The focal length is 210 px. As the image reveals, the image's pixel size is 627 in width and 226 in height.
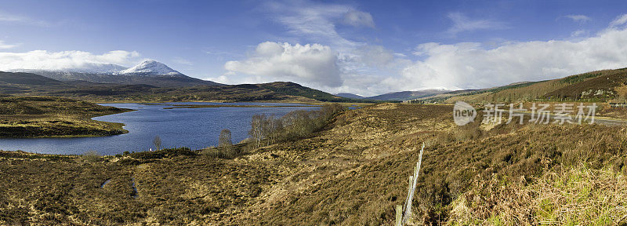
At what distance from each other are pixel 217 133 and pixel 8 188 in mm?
49483

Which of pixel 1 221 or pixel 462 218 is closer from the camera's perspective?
pixel 462 218

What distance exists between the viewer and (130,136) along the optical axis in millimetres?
70938

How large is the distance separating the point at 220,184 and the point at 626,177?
3272cm

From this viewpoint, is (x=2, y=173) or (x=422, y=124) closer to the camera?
(x=2, y=173)

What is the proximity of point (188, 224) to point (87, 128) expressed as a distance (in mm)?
88430

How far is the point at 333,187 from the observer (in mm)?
18703

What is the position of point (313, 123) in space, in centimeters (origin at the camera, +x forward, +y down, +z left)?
(7388, 374, 14)

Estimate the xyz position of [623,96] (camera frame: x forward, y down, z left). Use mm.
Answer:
(76875, -5908, -113989)

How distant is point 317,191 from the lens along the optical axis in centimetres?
1920

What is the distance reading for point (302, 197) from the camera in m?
18.9

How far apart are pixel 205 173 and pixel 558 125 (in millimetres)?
41209

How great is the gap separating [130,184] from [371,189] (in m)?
33.4

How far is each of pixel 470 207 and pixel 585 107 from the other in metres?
49.5

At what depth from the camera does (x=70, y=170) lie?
3391 centimetres

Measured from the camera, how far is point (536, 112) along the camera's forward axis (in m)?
32.7

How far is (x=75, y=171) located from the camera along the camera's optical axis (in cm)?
3375

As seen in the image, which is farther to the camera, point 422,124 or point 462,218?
point 422,124

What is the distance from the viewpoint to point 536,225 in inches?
220

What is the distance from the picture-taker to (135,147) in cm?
5753

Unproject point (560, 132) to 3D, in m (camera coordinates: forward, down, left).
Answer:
(12.95, 1.19, -15.31)

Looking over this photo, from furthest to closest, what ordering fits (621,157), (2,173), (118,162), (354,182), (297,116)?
(297,116), (118,162), (2,173), (354,182), (621,157)

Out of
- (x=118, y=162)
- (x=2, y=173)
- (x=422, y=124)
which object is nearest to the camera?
(x=2, y=173)
